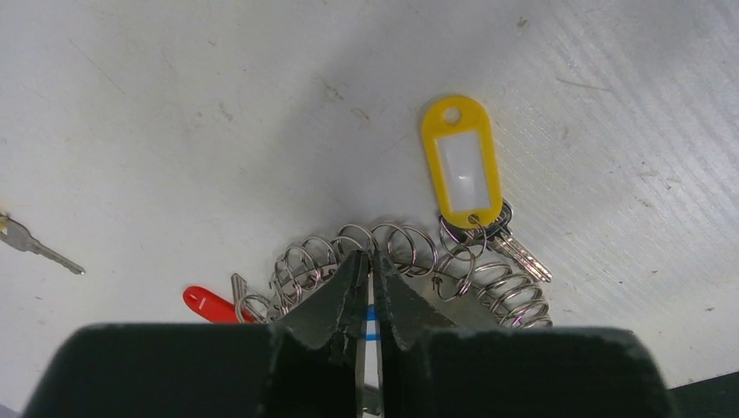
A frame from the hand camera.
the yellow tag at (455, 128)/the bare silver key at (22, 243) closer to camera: the yellow tag
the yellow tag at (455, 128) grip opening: 0.8 in
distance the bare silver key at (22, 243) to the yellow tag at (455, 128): 10.0 in
